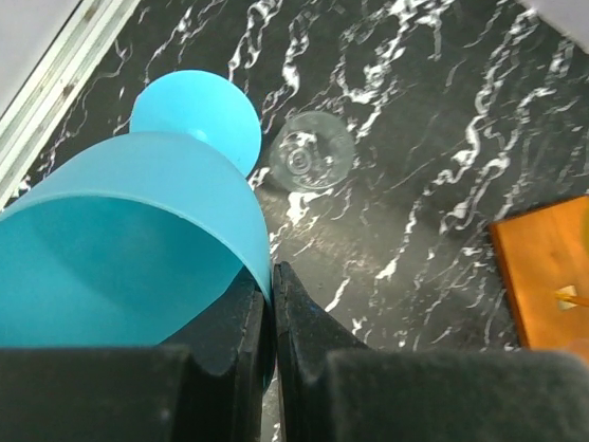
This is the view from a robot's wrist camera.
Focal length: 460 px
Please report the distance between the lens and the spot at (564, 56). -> approximately 55.5 cm
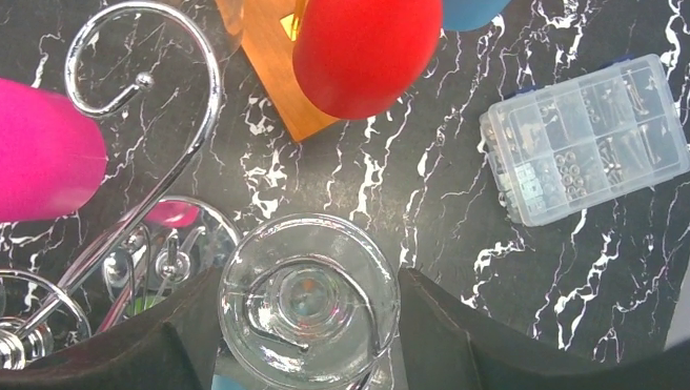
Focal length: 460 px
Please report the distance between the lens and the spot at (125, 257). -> approximately 43.3 cm
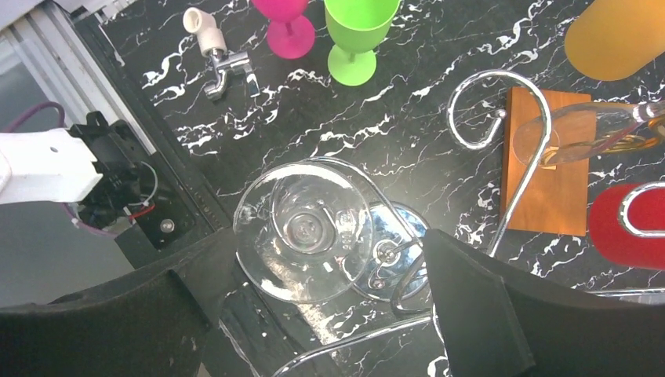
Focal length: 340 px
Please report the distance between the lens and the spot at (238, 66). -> approximately 50.1 cm
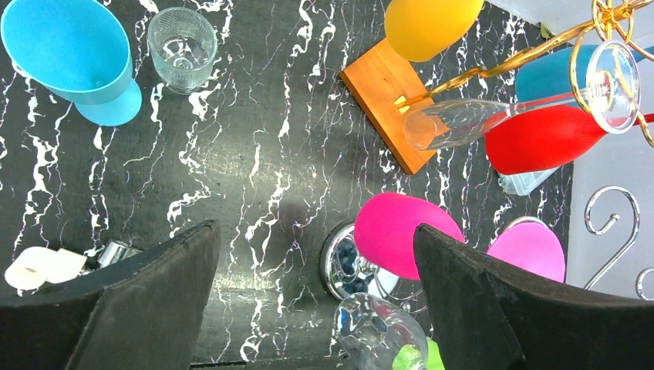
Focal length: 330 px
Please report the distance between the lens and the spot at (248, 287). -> approximately 48.0 cm
